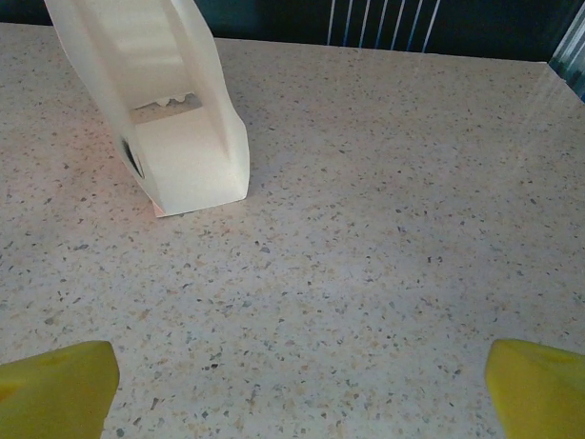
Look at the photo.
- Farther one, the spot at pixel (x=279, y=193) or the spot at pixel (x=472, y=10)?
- the spot at pixel (x=472, y=10)
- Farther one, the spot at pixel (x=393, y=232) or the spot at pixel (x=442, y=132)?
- the spot at pixel (x=442, y=132)
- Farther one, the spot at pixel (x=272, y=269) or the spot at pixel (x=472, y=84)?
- the spot at pixel (x=472, y=84)
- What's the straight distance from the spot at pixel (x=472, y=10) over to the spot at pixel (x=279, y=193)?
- 332mm
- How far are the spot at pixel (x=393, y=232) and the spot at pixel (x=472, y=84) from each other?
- 228mm
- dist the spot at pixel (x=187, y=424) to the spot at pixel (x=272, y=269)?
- 84mm
